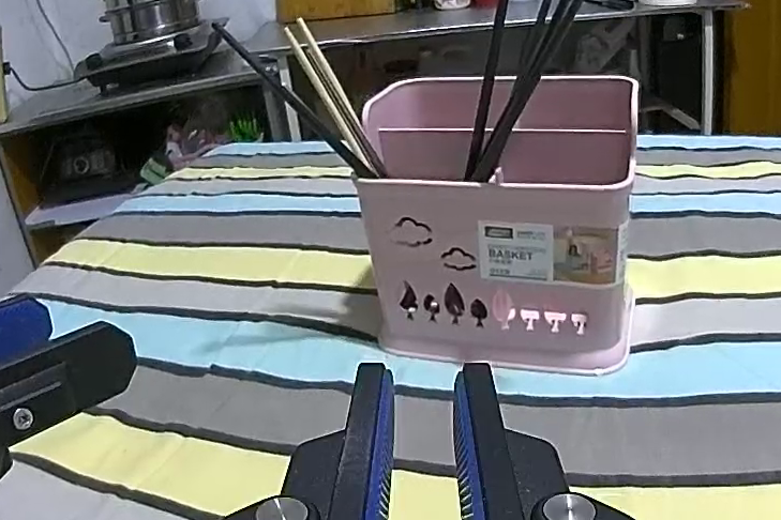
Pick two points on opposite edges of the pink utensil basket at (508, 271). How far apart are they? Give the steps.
Physical size ≈ 13.8 cm
Edge pixels: (362, 216), (628, 225)
Apparent size = √((628 - 362)² + (225 - 216)²) = 266 px
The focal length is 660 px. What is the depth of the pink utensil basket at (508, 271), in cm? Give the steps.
Depth = focal length · physical size / apparent size = 660 · 13.8 / 266 = 34.2 cm
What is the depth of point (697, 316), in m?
0.369
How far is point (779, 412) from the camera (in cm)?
28.2
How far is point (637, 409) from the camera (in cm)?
30.8
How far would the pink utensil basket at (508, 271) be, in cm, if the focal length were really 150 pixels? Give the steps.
Depth = focal length · physical size / apparent size = 150 · 13.8 / 266 = 7.8 cm
